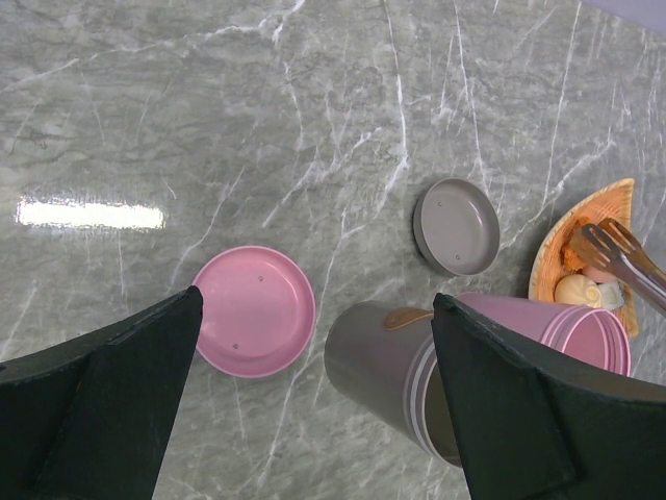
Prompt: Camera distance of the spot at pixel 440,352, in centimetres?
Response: 13.8 centimetres.

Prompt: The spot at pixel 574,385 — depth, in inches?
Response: 2.7 inches.

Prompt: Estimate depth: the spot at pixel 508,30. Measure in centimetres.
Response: 51.7 centimetres.

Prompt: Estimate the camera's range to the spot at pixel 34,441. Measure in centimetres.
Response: 6.8 centimetres.

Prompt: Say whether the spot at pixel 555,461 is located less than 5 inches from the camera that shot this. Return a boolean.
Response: True

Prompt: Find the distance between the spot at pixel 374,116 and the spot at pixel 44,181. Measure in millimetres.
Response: 307 millimetres.

